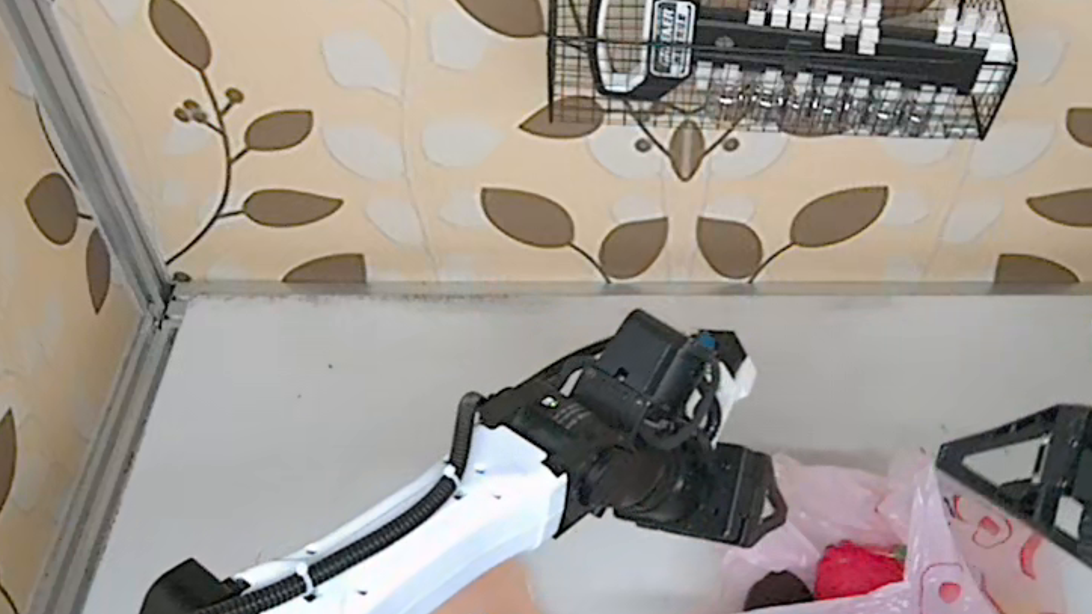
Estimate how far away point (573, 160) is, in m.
1.131
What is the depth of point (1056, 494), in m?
0.554
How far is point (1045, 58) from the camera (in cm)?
103.8
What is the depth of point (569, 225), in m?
1.203
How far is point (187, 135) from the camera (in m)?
1.107
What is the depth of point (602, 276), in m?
1.259
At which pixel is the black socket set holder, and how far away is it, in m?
(652, 30), 0.854 m
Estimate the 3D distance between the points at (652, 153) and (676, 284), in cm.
18.5
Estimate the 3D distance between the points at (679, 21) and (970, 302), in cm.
53.9
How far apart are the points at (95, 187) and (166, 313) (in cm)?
16.2
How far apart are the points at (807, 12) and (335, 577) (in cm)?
56.6
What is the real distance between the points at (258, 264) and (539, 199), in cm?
33.9
